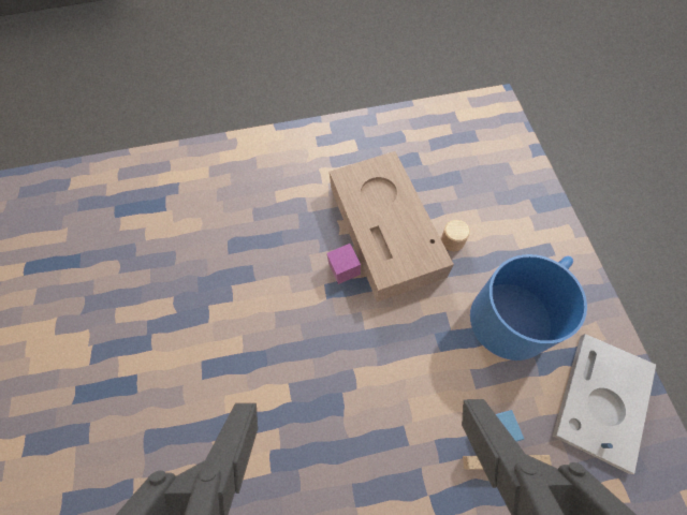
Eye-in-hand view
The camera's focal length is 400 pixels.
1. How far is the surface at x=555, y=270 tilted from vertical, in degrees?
1 deg
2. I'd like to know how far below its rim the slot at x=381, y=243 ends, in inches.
0.3 in
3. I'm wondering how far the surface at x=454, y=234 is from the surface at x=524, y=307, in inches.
4.2 in
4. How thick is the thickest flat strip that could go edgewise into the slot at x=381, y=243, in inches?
0.4 in
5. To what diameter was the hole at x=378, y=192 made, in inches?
1.6 in
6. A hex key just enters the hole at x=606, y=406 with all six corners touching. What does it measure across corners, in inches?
1.3 in
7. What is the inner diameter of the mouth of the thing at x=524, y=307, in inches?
3.1 in
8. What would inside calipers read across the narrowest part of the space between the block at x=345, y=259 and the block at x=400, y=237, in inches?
0.2 in
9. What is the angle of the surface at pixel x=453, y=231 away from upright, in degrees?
89 deg
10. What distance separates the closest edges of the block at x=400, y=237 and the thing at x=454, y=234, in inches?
0.5 in
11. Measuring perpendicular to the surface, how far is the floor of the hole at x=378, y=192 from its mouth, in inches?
0.2 in
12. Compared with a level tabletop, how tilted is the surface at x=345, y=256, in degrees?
0 deg
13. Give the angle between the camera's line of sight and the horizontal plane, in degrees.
65 deg
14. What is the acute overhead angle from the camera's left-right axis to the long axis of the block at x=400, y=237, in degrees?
71 deg
